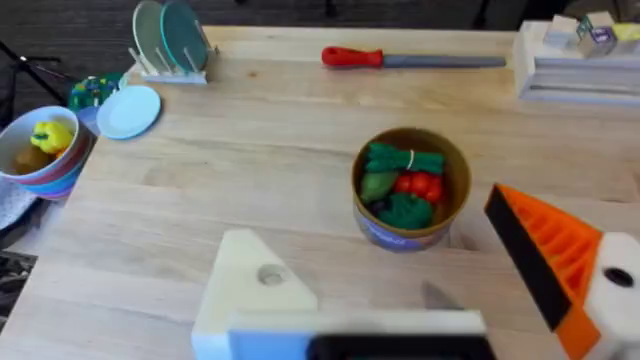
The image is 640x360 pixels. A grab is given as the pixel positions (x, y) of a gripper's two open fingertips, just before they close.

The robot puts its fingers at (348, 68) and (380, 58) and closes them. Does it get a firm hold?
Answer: No

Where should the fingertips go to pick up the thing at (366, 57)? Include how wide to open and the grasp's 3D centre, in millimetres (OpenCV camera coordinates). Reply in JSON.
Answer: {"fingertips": [[356, 78], [380, 46]], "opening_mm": 83, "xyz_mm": [91, -212, 637]}

